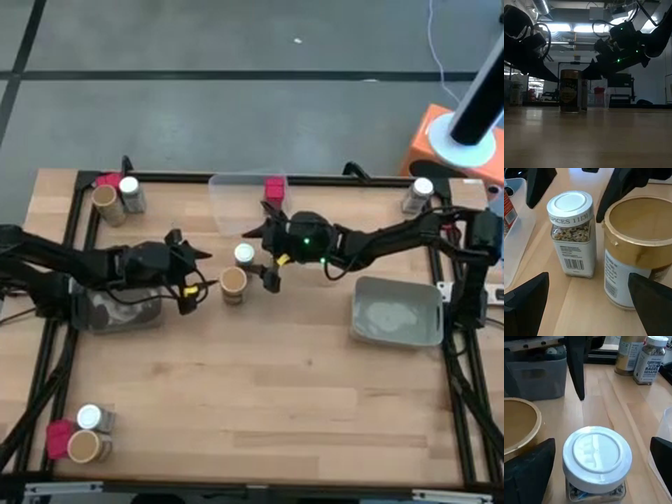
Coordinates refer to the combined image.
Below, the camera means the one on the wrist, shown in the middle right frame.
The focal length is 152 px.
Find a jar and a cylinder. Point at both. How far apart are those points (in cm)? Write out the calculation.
Jar: pixel (572, 233), depth ≈ 14.6 cm
Cylinder: pixel (645, 248), depth ≈ 9.4 cm
Gap across the image ≈ 4.8 cm
Depth gap = 14.6 − 9.4 = 5.2 cm
Distance = √(gap across the image² + depth gap²) = √(4.8² + 5.2²) = 7.1 cm
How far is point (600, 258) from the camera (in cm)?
22.8
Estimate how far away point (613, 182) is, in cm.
13.3
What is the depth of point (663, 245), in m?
0.09
